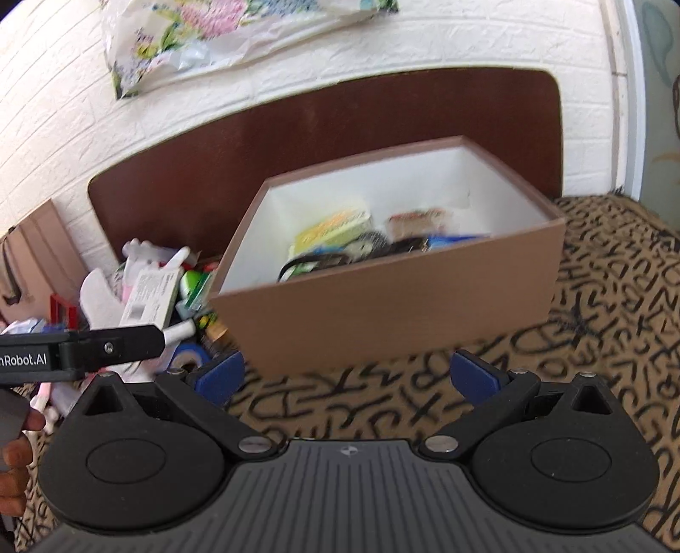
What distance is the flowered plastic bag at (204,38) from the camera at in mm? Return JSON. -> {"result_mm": 334}
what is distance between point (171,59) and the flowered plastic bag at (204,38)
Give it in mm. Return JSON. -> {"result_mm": 57}
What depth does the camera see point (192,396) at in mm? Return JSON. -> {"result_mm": 75}
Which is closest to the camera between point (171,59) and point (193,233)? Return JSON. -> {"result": "point (171,59)"}
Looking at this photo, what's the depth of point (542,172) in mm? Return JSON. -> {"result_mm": 454}
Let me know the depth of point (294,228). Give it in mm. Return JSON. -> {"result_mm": 493}
